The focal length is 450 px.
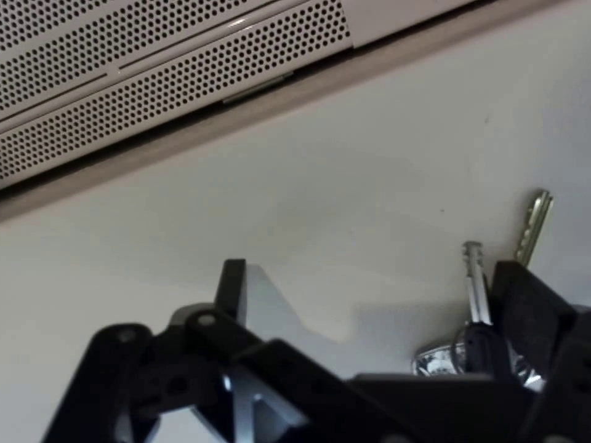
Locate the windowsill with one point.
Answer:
(324, 209)

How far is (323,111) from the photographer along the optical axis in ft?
0.47

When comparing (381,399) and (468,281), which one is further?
(468,281)

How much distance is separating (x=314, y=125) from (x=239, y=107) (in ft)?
0.09

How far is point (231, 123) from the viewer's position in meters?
0.15

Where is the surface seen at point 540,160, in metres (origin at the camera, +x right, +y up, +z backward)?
(0.081, 0.020, -0.150)

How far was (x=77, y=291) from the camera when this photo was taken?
0.17 metres

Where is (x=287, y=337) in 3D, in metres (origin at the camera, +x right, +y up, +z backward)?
(-0.003, -0.047, -0.183)

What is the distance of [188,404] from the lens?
11.6 cm

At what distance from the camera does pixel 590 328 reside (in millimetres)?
113

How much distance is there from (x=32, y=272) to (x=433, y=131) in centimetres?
15.3

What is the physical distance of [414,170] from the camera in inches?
5.97

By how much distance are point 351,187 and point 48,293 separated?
123mm

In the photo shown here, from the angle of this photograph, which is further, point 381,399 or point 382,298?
point 382,298

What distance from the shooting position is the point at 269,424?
10.2 cm

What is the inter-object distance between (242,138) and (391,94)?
0.05 meters

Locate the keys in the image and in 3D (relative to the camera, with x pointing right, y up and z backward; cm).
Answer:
[478, 295], at (6.9, -2.8, -17.1)

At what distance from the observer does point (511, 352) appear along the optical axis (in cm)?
17.1

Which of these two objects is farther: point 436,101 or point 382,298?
point 382,298
